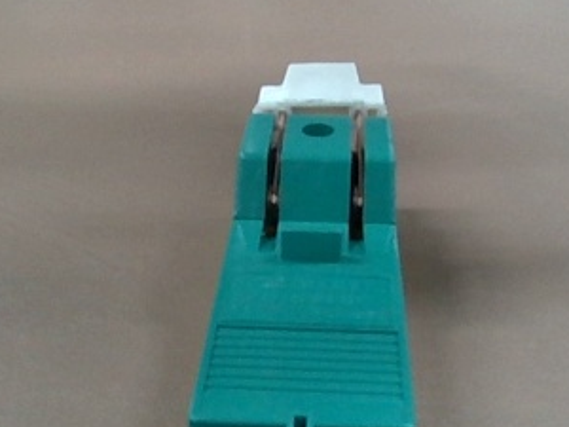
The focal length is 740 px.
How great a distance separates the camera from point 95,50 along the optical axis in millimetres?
409

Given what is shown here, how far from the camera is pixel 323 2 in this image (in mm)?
490

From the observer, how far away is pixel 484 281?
0.737ft

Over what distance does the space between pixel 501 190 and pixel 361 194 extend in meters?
0.098

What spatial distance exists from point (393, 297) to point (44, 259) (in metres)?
0.123

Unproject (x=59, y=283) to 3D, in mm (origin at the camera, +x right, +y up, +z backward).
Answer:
(-69, -22, -225)

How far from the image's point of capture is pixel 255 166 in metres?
0.193

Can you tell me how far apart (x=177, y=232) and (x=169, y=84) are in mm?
137

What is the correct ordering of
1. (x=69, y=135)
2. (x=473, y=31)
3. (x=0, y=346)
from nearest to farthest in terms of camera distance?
1. (x=0, y=346)
2. (x=69, y=135)
3. (x=473, y=31)

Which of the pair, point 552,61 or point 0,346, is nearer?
point 0,346

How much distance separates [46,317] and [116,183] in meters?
0.080

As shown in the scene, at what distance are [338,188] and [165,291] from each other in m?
0.066

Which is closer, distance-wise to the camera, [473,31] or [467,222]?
[467,222]

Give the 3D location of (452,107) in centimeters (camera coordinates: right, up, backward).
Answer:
(7.8, 4.9, -34.0)

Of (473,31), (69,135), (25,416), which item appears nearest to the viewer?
(25,416)

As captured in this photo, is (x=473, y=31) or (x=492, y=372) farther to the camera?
(x=473, y=31)

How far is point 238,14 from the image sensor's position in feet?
1.538

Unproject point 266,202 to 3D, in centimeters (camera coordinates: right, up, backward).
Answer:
(-0.5, 0.3, -19.8)

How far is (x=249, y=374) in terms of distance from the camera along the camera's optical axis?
14.9cm

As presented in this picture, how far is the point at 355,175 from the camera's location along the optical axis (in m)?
0.203

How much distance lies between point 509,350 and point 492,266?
40 mm

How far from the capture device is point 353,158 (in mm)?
205

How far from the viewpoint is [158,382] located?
0.189 metres
